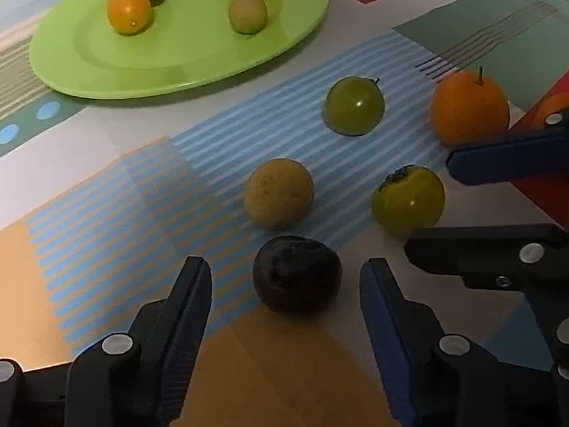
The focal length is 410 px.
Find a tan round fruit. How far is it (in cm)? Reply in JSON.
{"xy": [278, 192], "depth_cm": 15.3}
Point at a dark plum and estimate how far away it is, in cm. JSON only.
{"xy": [295, 274], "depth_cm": 12.8}
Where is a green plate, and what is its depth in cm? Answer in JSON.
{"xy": [181, 69], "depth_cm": 22.3}
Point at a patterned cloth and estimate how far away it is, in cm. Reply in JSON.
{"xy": [10, 297], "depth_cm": 14.3}
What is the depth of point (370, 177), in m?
0.180
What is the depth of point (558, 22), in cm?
28.6
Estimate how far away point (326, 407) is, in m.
0.117
